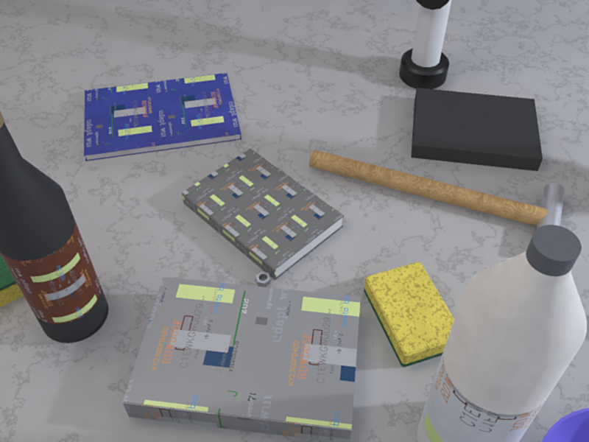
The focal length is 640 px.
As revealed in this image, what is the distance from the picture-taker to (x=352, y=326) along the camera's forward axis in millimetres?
688

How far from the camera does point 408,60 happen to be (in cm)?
100.7

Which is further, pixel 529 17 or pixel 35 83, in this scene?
pixel 529 17

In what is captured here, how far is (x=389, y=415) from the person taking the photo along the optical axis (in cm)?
65.6

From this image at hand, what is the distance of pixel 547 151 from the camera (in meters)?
0.918

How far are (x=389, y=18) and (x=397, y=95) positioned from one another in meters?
0.222

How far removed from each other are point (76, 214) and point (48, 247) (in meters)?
0.250

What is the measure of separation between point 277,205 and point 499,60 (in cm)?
50.6

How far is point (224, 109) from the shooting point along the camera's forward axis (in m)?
0.965

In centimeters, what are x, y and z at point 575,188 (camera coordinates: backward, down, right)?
(-86.9, -4.5, 38.3)

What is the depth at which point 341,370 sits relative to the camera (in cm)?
65.3

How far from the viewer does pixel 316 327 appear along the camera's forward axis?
2.254ft

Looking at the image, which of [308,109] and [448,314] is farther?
[308,109]

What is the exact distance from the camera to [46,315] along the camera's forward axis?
0.671 m

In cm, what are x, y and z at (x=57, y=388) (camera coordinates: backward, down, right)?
(-67.6, 17.8, -25.1)

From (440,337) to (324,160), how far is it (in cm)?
30.3

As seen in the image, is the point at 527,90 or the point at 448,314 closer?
the point at 448,314
